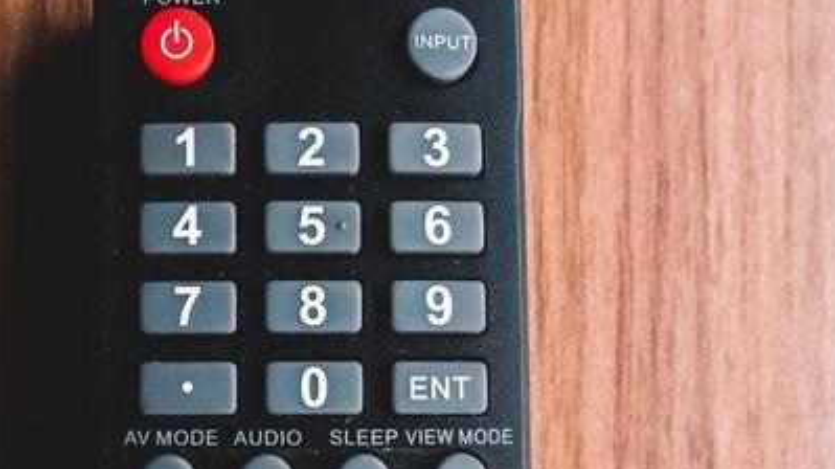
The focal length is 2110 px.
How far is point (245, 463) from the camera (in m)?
0.229
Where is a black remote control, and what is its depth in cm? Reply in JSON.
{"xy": [312, 396], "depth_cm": 23.0}
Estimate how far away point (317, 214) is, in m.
0.232
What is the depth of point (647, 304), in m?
0.245
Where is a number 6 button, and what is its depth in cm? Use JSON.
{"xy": [438, 227], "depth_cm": 23.2}
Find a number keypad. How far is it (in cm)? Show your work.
Location: (327, 243)
Opposite edges: (143, 252), (482, 252)
Size in the image = 482 − 143 = 339 px
Real size ≈ 3.7 cm
Distance from the camera = focal length × real size / size in the image = 2110 × 3.7 / 339 = 23.0 cm
